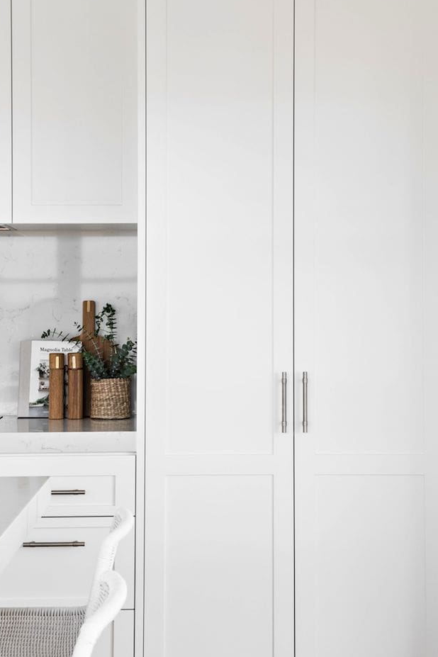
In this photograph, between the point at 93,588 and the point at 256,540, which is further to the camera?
the point at 256,540

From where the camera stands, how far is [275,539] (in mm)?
2849

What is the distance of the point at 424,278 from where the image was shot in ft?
9.25

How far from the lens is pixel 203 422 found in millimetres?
2846

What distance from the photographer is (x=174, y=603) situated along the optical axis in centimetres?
286

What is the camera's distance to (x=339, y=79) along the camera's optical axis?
2.80 metres

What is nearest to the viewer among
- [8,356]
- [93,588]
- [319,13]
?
[93,588]

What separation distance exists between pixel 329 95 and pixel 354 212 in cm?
38

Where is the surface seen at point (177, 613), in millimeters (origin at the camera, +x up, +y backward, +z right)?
(-897, -2863, -131)

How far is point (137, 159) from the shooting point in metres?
2.85

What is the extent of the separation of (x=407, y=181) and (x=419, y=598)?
1313mm

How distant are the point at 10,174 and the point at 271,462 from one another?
1305mm

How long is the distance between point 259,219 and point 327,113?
40 cm

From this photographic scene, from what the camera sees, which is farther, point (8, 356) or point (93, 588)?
point (8, 356)

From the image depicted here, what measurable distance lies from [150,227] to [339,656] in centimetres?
147

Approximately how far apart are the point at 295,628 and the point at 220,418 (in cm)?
70

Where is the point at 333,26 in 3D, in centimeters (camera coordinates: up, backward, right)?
(96, -280, 37)

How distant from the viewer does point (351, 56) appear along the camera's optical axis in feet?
9.18

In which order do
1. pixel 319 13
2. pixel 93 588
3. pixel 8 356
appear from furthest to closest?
pixel 8 356 > pixel 319 13 > pixel 93 588

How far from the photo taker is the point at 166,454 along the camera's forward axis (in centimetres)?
285

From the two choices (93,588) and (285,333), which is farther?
(285,333)

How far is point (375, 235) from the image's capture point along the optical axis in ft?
9.24

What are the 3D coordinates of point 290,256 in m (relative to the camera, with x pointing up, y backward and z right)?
(0.23, -2.82, 0.23)
